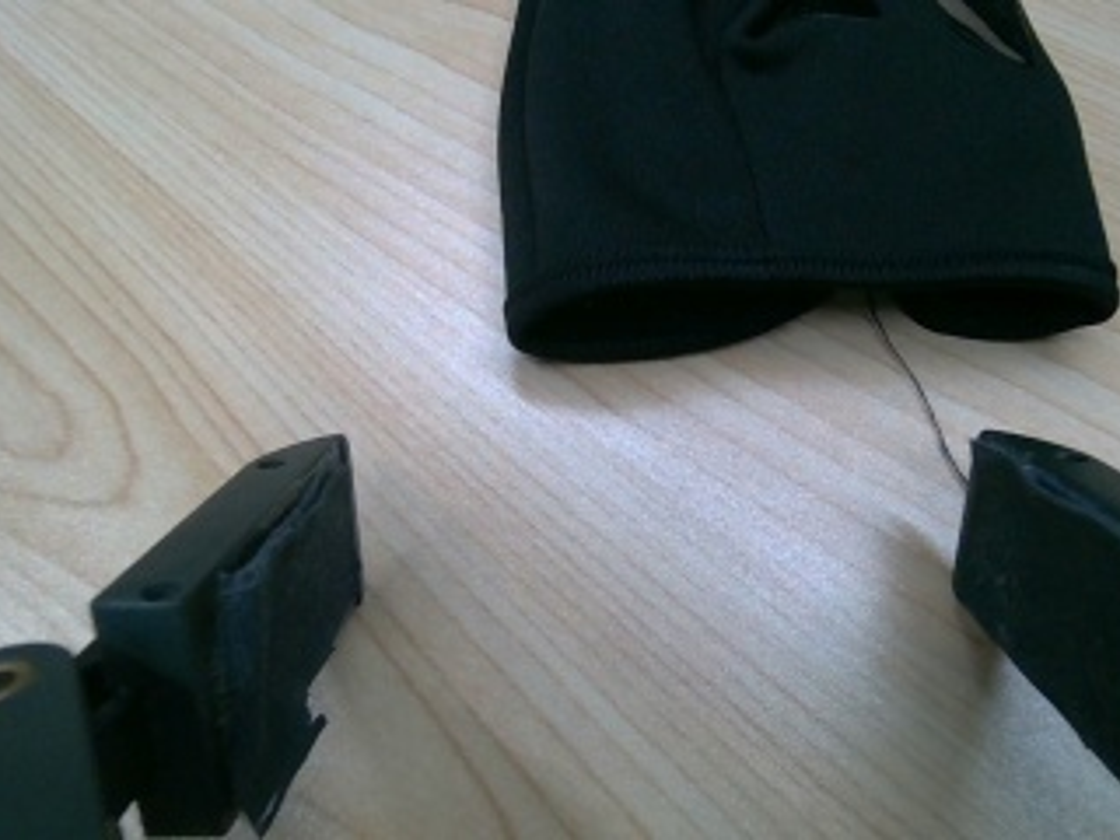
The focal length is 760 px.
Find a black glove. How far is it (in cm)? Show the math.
Location: (768, 152)
Edge pixels: (502, 180), (1090, 180)
Apparent size = 1090 - 502 = 588 px
Physical size ~ 9.2 cm
Depth = focal length * physical size / apparent size = 760 * 9.2 / 588 = 11.9 cm
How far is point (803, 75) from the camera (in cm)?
12.6
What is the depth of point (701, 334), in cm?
11.8
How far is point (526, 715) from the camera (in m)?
0.094
